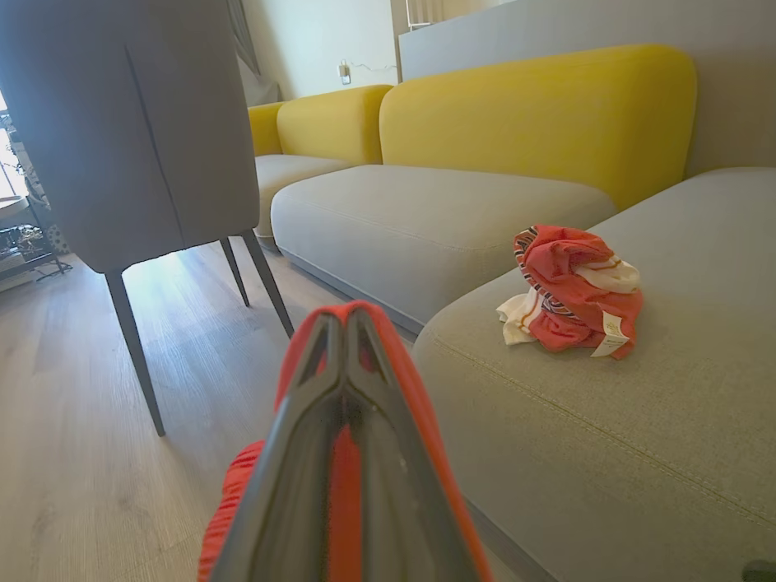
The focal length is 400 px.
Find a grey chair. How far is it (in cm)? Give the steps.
Position in the image: (137, 138)
Endpoints: (55, 214), (251, 135)
Apparent size = √((251 - 55)² + (214 - 135)²) = 211 px
Physical size ≈ 38.4 cm
Distance from the camera = focal length × physical size / apparent size = 400 × 38.4 / 211 = 72.8 cm
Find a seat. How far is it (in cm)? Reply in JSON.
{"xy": [654, 417], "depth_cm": 36.3}
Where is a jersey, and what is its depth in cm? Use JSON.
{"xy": [573, 290], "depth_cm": 42.5}
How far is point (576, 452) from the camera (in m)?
0.388
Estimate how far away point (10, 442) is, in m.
0.998
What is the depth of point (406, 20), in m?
2.024
